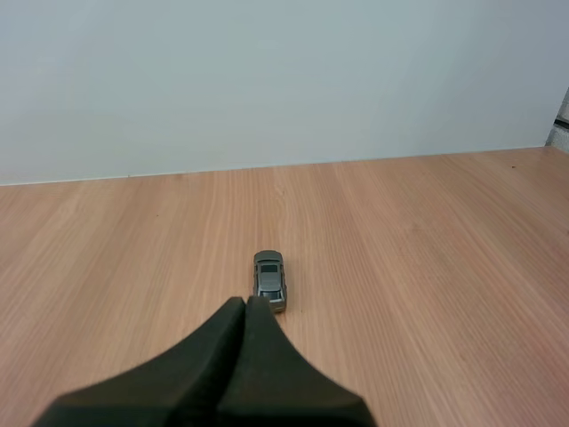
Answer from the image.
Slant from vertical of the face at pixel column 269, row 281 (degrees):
87
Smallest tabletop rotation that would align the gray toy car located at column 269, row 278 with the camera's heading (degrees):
5
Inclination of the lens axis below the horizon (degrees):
34
